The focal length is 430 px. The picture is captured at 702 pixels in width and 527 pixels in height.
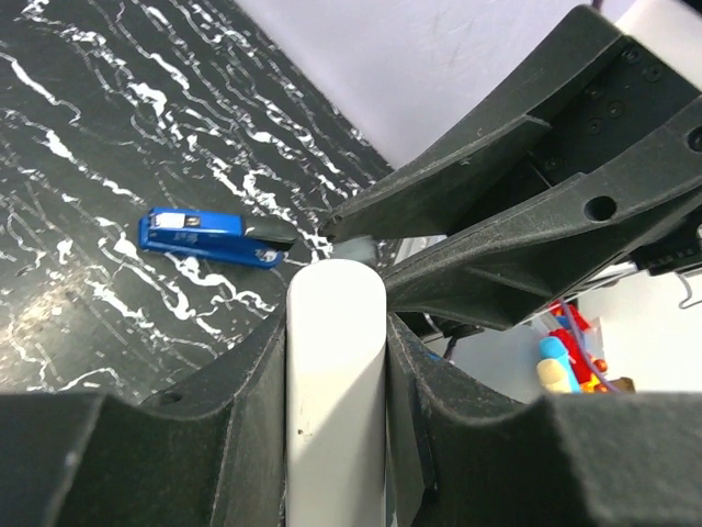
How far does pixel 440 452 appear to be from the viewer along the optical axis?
6.4 cm

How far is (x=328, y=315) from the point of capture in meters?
0.12

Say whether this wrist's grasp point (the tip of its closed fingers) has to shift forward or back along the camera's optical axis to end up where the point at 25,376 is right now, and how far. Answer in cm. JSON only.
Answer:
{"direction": "forward", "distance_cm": 16.1}

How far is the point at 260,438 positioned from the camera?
0.09m

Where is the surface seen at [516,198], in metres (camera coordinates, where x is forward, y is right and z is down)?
(0.179, 0.073, -0.029)

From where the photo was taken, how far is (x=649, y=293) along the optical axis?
2.69 metres

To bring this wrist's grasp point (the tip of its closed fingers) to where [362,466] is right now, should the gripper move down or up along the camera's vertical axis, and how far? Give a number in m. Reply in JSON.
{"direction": "down", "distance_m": 0.035}

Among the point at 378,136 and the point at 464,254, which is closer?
the point at 464,254

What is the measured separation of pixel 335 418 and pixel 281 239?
1.112 ft

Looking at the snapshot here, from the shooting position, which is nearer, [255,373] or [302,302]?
[255,373]

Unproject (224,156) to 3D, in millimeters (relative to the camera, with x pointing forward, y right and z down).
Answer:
(508, -141, -131)

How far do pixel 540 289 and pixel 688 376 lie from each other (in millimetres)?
2774

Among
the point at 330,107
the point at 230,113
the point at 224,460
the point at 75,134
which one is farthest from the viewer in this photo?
the point at 330,107

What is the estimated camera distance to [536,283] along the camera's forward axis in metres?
0.17

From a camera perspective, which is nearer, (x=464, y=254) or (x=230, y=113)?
(x=464, y=254)

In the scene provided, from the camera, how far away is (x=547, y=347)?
0.81 m

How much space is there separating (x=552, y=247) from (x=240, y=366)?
0.13m

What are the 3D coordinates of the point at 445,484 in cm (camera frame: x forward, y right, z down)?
(6.4, 1.5, 3.2)

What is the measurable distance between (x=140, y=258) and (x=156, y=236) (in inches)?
1.02

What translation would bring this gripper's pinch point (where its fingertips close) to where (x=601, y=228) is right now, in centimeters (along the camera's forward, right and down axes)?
(0.1, 9.3, -3.2)

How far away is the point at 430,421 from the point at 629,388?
287.7 cm

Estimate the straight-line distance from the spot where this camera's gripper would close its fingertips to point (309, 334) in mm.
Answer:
35

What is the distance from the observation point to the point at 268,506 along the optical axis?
0.323 feet

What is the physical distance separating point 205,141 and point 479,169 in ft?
1.35

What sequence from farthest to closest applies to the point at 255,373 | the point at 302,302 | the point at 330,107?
1. the point at 330,107
2. the point at 302,302
3. the point at 255,373

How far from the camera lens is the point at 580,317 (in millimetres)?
2864

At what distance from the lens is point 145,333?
0.38m
